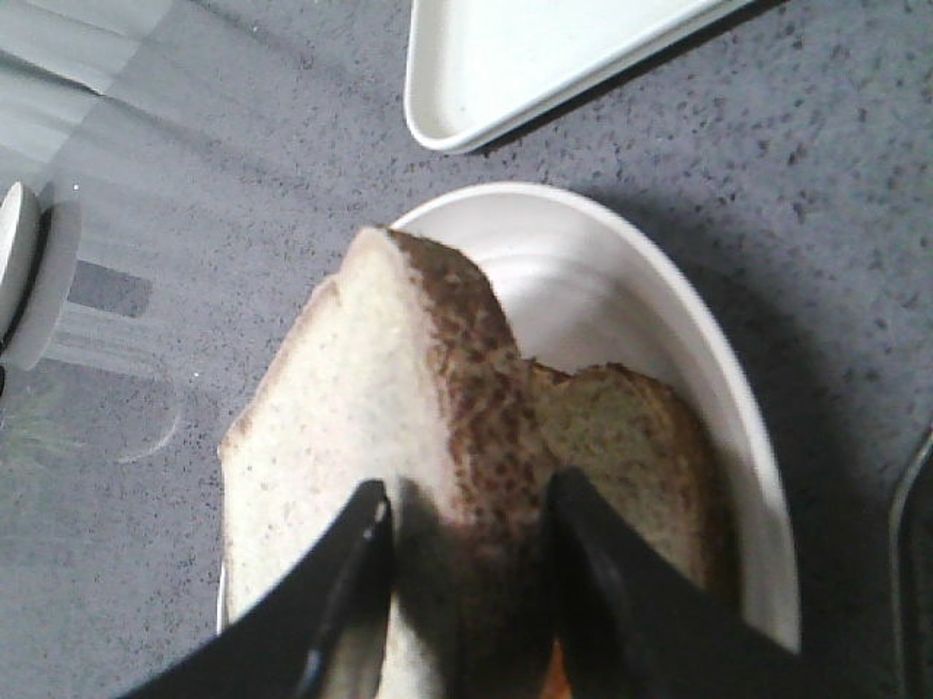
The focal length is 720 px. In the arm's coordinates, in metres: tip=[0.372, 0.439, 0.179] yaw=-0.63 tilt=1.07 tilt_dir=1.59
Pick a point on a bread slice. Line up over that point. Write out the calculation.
Bread slice: at (397, 379)
Spot straight below the gripper: (678, 554)
Gap right in the image ≈ 0.004 m
Gap up in the image ≈ 0.020 m
Image right, in the arm's axes = (cos(yaw), sin(yaw)) = (cos(-0.63), sin(-0.63)) = (0.808, -0.589)
Image up, in the arm's axes = (-sin(yaw), cos(yaw)) = (0.589, 0.808)
Move = gap right · image right + gap up · image up = 0.004 · (0.808, -0.589) + 0.020 · (0.589, 0.808) = (0.015, 0.014) m
Target = tip + move = (0.372, 0.439) + (0.015, 0.014) = (0.387, 0.453) m
Length of the move = √(0.015² + 0.014²) = 0.021 m
Already lined up (within 0.02 m)? 0.021 ≥ 0.02, so no
